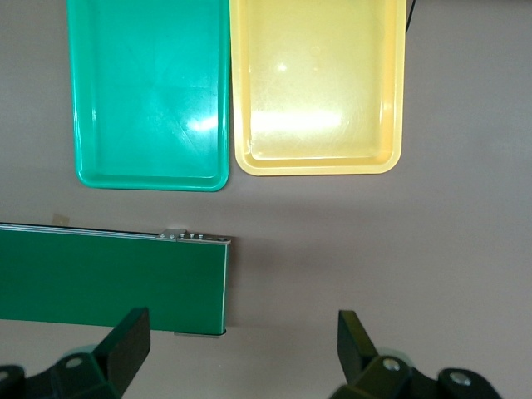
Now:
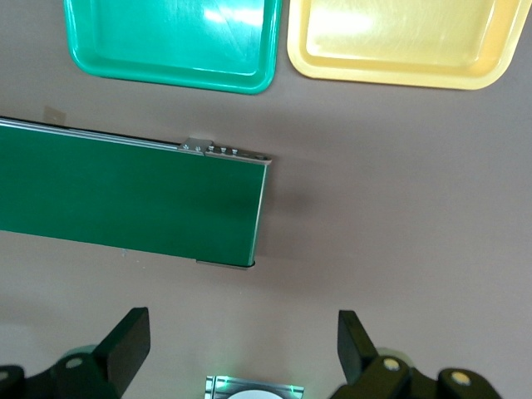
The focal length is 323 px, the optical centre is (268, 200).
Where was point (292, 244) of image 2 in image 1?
[260, 313]
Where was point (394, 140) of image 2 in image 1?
[331, 216]
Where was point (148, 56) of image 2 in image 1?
[134, 170]
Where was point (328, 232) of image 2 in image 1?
[290, 299]
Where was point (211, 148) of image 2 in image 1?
[182, 235]
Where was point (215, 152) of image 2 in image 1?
[185, 238]
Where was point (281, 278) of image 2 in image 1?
[255, 346]
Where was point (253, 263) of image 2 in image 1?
[224, 332]
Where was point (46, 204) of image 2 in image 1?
[48, 293]
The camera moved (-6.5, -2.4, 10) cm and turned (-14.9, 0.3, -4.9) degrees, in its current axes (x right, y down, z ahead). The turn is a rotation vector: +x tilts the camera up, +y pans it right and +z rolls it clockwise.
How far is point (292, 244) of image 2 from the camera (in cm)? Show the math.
Match in image 1: (260, 313)
Lens distortion: small
With the camera's turn undone = (260, 313) rotated by (14.9, -0.3, 4.9) degrees = (253, 224)
Parallax in x = 253 - 292 = -39 px
Pixels from centre = 253 - 268 = -15 px
Depth = (focal length × move right - pixels from centre × move ahead) / parallax = (323 × (-6.5) - (-15) × 10) / (-39) = (-2099.5 - (-150)) / (-39) = -1949.5 / (-39) = 50.0 cm
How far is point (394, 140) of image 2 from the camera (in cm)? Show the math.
Match in image 1: (331, 216)
Lens distortion: small
With the camera's turn undone = (331, 216) rotated by (14.9, -0.3, 4.9) degrees = (332, 137)
Parallax in x = 332 - 394 = -62 px
Pixels from centre = 332 - 268 = 64 px
Depth = (focal length × move right - pixels from centre × move ahead) / parallax = (323 × (-6.5) - 64 × 10) / (-62) = (-2099.5 - 640) / (-62) = -2739.5 / (-62) = 44.2 cm
